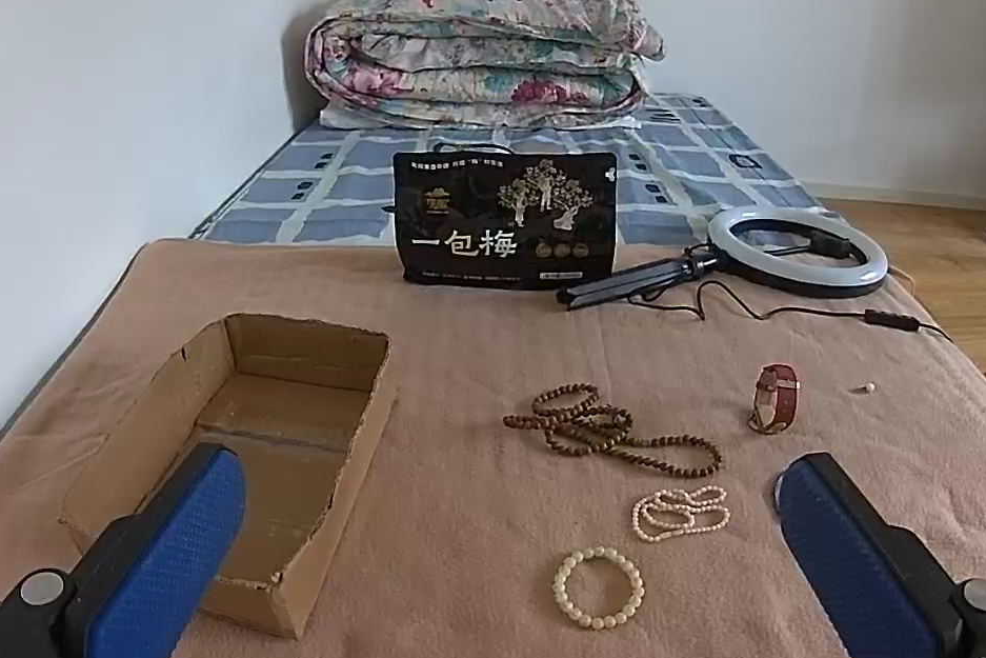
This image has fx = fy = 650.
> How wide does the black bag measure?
Close to 14.8 cm.
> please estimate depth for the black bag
Roughly 68.9 cm from the viewpoint.
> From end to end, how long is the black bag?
close to 24.0 cm
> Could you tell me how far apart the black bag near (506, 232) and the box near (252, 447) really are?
Somewhere around 34.7 cm.
